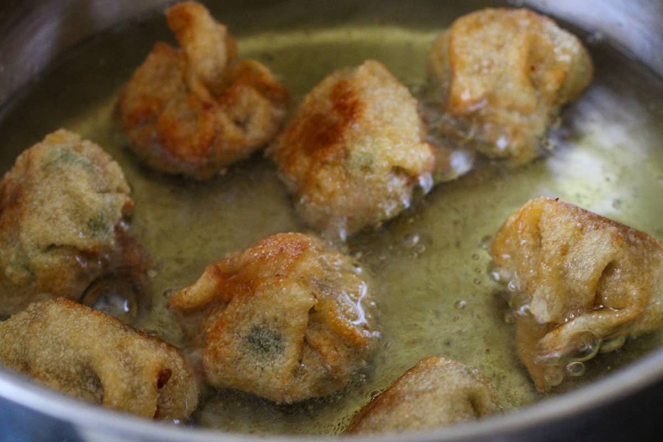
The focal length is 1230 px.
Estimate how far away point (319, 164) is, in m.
0.306
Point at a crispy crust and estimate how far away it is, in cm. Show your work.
Position in the image: (282, 319)
Edge pixels: (169, 305), (372, 325)
Size in the image = √((372 - 169)² + (325 - 305)²) = 204 px
True size ≈ 4.6 cm
Distance from the camera = focal length × true size / size in the image = 1230 × 4.6 / 204 = 27.7 cm
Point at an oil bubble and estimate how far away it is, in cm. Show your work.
Position in the image: (112, 298)
Edge pixels: (87, 289), (137, 308)
Size in the image = √((137 - 87)² + (308 - 289)²) = 53 px
True size ≈ 1.3 cm
Distance from the camera = focal length × true size / size in the image = 1230 × 1.3 / 53 = 30.2 cm
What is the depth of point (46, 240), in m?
0.290
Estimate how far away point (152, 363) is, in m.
0.263
